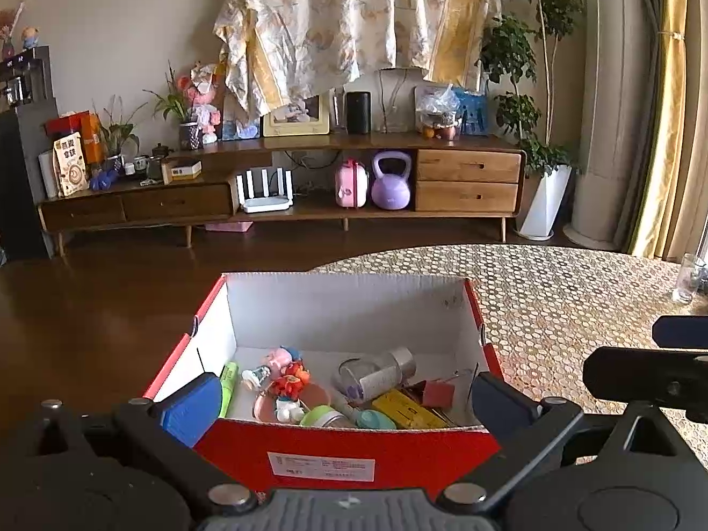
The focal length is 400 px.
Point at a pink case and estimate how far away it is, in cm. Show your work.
Location: (350, 183)
Edges: (351, 158), (351, 208)
Size in pixels = 208 - 158 = 50 px
Physical size ≈ 22.8 cm
Distance = focal length × physical size / size in pixels = 400 × 22.8 / 50 = 182.4 cm
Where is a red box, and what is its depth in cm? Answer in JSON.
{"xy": [346, 451], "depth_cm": 26.7}
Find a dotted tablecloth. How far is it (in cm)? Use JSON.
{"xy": [566, 308], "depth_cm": 55.8}
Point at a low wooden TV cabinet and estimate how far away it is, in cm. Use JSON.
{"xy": [467, 180], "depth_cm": 174.0}
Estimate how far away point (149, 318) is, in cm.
143.0
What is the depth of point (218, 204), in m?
1.783
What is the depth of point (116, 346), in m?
1.289
